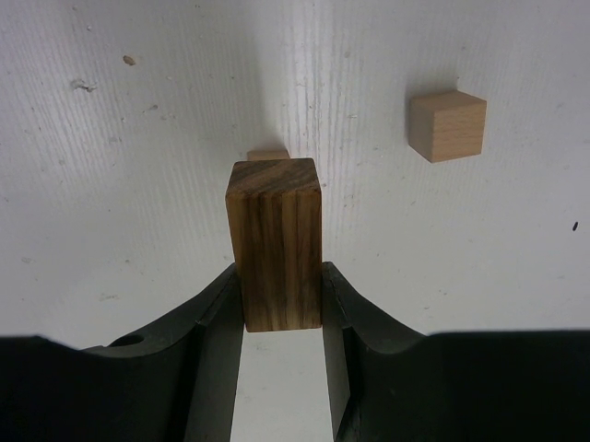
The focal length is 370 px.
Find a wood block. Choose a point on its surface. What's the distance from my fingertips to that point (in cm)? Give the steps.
Where the fingertips would meet: at (284, 270), depth ~ 14.9 cm
Wood block: at (273, 197), depth ~ 11.3 cm
Forward = object depth - fingertip depth = 11.3 - 14.9 = -3.6 cm
Right of the fingertips ~ -0.2 cm
Down from the fingertips ~ -2.7 cm
Straight-line distance = sqrt(forward**2 + right**2 + down**2) = sqrt((-3.6)**2 + (-0.2)**2 + (-2.7)**2) = 4.5 cm
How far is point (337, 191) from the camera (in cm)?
23.4
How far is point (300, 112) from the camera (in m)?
0.21
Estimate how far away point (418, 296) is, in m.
0.29
